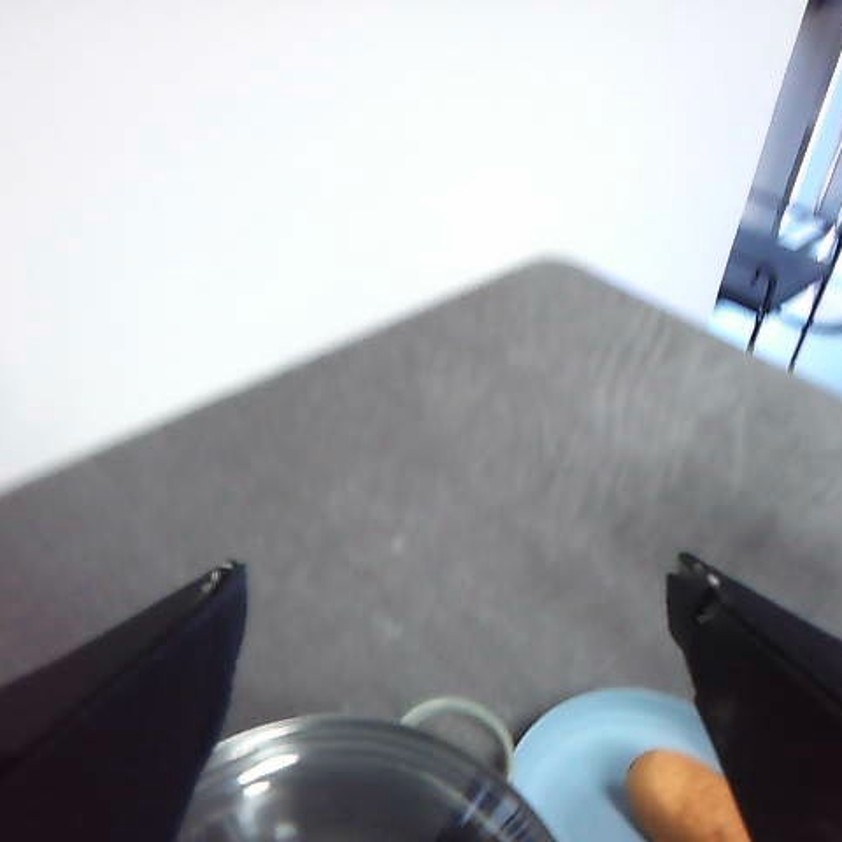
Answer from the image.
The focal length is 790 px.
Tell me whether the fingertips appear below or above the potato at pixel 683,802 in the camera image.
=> above
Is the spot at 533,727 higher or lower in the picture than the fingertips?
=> lower
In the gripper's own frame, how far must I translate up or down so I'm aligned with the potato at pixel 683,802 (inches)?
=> down by 12.5 in
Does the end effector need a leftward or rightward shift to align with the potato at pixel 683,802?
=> right
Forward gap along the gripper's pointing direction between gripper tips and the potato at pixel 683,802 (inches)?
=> approx. 10.3 in
